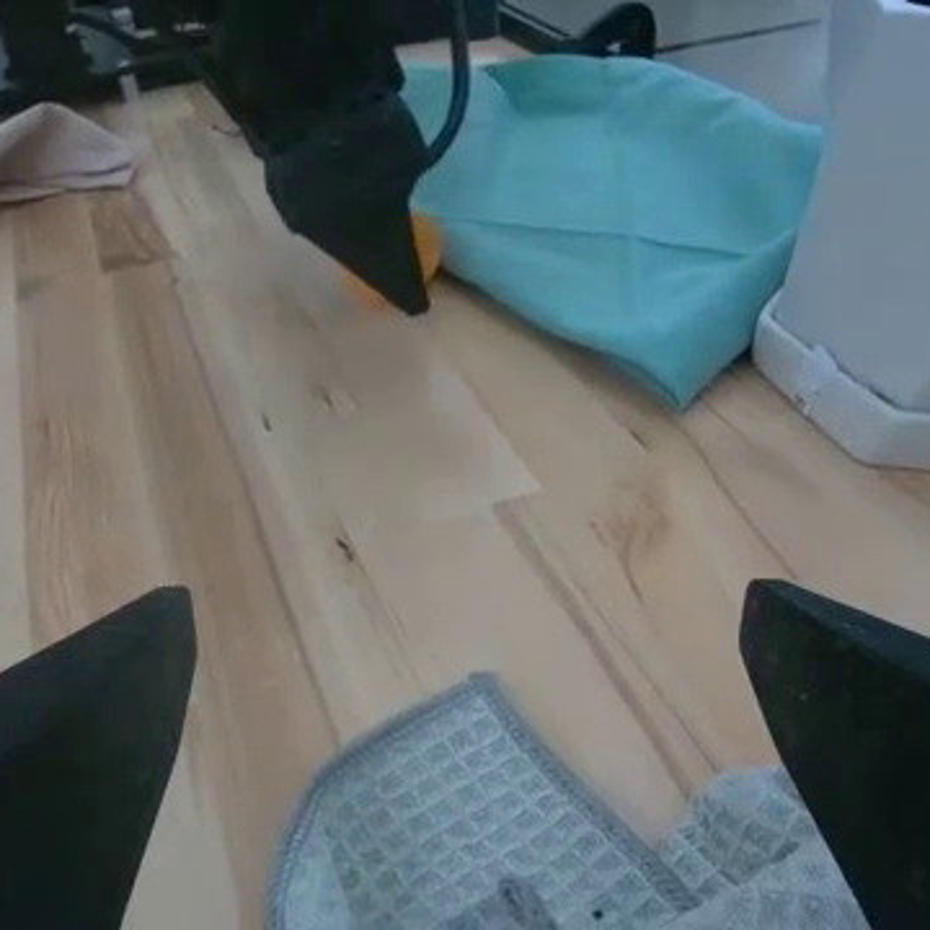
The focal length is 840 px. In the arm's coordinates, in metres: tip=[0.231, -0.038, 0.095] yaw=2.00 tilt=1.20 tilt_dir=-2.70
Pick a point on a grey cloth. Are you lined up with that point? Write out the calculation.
Grey cloth: pixel (453, 835)
Spot straight below the gripper: (452, 912)
Error right in the picture ≈ 0.002 m
Error up in the picture ≈ 0.018 m
Picture right, in the arm's axes = (cos(yaw), sin(yaw)) = (cos(2.00), sin(2.00)) = (-0.416, 0.909)
Picture up, in the arm's axes = (-sin(yaw), cos(yaw)) = (-0.909, -0.416)
Move = error right × picture right + error up × picture up = 0.002 × (-0.416, 0.909) + 0.018 × (-0.909, -0.416) = (-0.017, -0.006) m
New position = tip + move = (0.231, -0.038) + (-0.017, -0.006) = (0.214, -0.044) m
Distance to move = √((-0.017)² + (-0.006)²) = 0.018 m
Lined up (within 0.02 m)? 0.018 < 0.02, so yes
